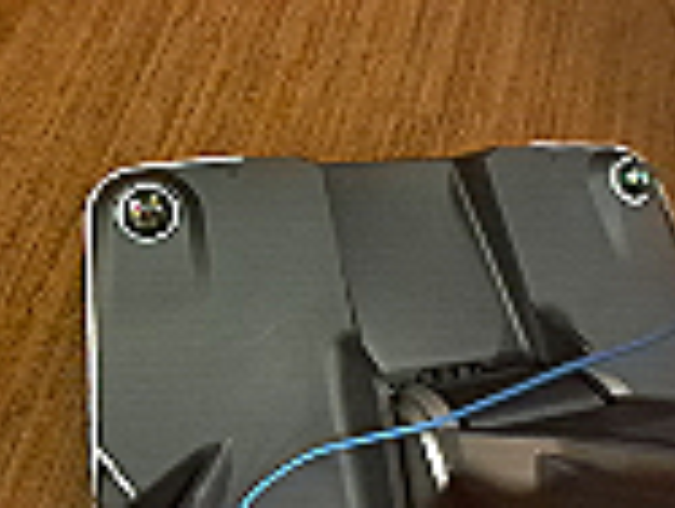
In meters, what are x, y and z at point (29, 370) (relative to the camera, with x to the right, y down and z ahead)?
(-0.406, 0.153, 0.618)

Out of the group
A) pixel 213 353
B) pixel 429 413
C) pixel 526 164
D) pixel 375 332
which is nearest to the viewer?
pixel 429 413

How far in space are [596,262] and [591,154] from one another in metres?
0.136

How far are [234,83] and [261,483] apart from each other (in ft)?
2.073

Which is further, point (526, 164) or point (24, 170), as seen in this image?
point (24, 170)

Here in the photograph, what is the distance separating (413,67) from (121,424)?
0.777m

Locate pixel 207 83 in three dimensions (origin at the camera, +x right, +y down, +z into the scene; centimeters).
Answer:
(-21.0, -27.6, 78.0)

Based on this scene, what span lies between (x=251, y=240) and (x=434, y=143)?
1.764 ft

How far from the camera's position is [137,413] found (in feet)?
1.258

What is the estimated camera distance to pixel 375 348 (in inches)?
18.39

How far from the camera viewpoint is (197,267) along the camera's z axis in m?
0.429

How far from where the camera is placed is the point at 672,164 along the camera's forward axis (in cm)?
104.8

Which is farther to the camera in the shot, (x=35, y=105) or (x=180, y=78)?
(x=180, y=78)

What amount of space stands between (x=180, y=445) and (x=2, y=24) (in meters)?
0.711

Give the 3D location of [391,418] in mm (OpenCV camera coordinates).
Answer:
(41, 128, 384)

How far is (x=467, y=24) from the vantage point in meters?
0.969

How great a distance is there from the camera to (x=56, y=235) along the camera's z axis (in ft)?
2.172

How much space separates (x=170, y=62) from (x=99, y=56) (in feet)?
0.346

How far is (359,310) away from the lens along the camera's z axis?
48.1cm

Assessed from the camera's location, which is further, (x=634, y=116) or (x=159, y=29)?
(x=634, y=116)

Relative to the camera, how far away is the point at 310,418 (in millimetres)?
406

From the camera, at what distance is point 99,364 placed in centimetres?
38.7

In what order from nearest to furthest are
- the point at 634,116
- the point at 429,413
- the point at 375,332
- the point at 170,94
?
the point at 429,413, the point at 375,332, the point at 170,94, the point at 634,116
